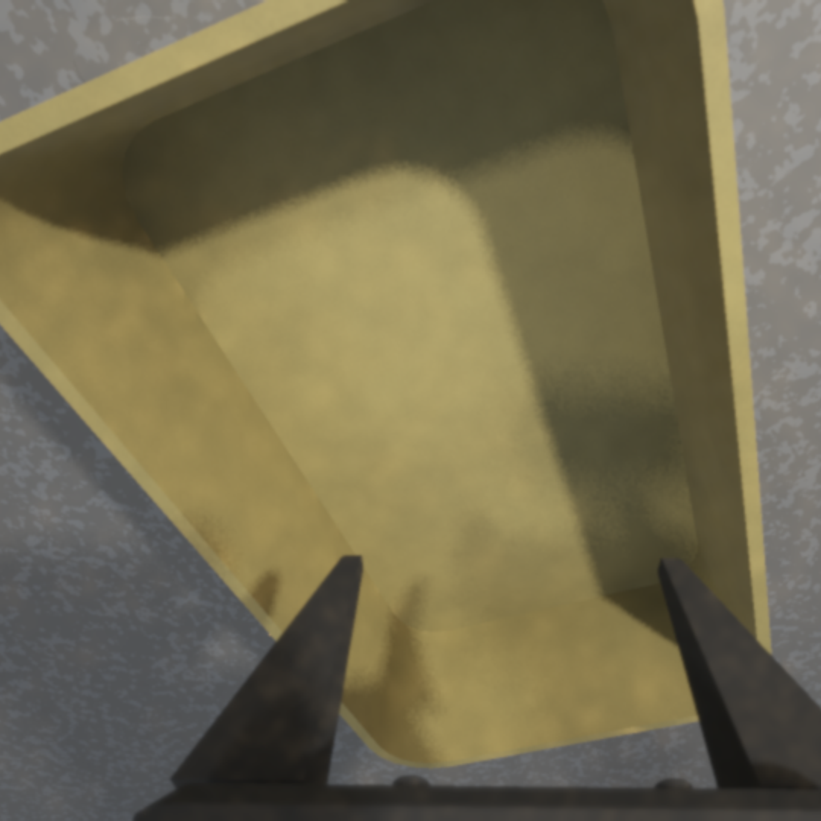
<question>After a 200 millimetres push forward along its pointing axis, is the end effector still shy of the bin at (411, 336)? (Y/N)</question>
<answer>N</answer>
<question>Sideways adjustment for the bin at (411, 336), in millimeters?</question>
<answer>left: 33 millimetres</answer>
<question>sideways offset the point at (28, 64) vs gripper
Use millimeters.</question>
<answer>left: 147 millimetres</answer>
<question>How far must I translate sideways so my jaws align with the point at (250, 99), in millimeters?</question>
<answer>left: 79 millimetres</answer>
<question>Looking at the image, is the point at (656, 259) situated on the gripper's left or right?</question>
<answer>right</answer>
<question>What is the depth value of the point at (250, 99), in millimeters?</question>
<answer>174 millimetres</answer>
